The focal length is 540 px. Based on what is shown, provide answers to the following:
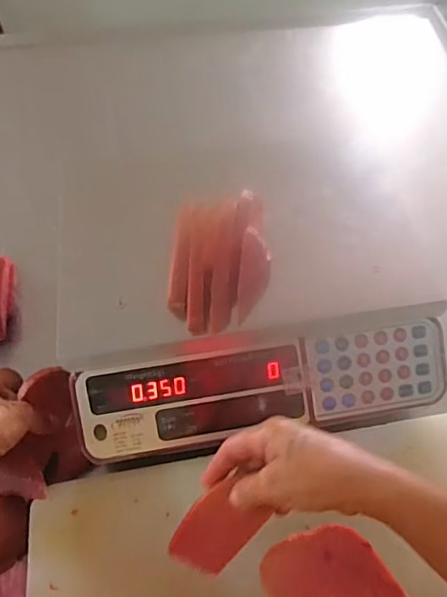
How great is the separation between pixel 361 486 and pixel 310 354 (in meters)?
0.188

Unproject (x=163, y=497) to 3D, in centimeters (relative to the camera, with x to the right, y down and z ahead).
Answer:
(-5.2, 18.1, 47.5)

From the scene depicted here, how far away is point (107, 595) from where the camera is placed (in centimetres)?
43.3

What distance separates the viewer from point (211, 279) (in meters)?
0.469

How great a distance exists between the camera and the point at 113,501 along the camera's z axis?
1.578 ft

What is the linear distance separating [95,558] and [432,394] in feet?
1.117

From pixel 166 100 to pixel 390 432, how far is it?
0.601 meters

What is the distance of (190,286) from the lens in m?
0.465

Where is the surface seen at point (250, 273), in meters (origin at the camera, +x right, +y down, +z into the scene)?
(0.027, -0.019, 0.484)

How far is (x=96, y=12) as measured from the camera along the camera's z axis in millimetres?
2425

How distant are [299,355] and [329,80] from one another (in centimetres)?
54.2

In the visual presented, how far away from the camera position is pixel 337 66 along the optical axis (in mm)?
876

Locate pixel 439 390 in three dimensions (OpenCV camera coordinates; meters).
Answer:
(0.213, 0.091, 0.501)

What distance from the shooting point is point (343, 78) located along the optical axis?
0.857 meters

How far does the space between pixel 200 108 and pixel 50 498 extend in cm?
59.7

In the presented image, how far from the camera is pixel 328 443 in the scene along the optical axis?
33.5 centimetres

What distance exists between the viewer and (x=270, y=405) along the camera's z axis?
0.586 metres
